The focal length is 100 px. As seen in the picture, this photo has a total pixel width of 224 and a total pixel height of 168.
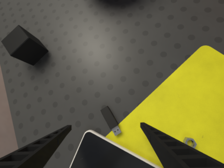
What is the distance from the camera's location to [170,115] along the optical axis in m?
0.162

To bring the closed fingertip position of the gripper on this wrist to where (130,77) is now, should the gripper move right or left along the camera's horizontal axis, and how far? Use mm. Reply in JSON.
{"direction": "right", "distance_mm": 43}

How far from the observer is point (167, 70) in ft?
0.587

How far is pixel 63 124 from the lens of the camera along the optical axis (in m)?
0.194

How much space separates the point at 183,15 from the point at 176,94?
152 mm

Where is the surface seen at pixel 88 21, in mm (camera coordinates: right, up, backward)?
(-53, 144, -239)

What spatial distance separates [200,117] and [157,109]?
0.196 ft

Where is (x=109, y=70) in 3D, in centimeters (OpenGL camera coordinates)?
(-0.5, 2.6, -20.0)

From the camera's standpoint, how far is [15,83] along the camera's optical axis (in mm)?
239

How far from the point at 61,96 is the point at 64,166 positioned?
120 mm

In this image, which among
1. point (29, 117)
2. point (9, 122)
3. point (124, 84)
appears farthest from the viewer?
point (9, 122)

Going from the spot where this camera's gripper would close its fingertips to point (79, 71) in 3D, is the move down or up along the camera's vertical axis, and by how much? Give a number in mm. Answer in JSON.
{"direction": "up", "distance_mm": 84}

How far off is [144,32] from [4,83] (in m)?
0.336

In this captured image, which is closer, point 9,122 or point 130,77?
point 130,77

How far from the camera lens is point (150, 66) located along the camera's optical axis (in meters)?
0.186

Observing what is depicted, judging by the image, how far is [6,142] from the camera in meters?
0.388

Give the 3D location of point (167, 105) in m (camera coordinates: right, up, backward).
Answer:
(0.089, -0.034, -0.166)

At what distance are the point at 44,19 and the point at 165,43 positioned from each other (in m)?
0.301

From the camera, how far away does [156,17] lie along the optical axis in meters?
0.207

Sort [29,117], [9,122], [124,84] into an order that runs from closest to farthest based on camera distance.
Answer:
[124,84], [29,117], [9,122]

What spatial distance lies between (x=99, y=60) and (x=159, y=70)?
0.374 ft

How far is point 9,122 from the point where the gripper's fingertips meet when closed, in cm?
51.6

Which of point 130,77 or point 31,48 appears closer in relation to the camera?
point 130,77

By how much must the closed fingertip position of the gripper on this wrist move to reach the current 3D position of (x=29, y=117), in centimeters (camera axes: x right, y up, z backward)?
(-15.9, -0.9, -6.5)

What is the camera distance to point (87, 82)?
204 millimetres

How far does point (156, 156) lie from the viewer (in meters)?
0.153
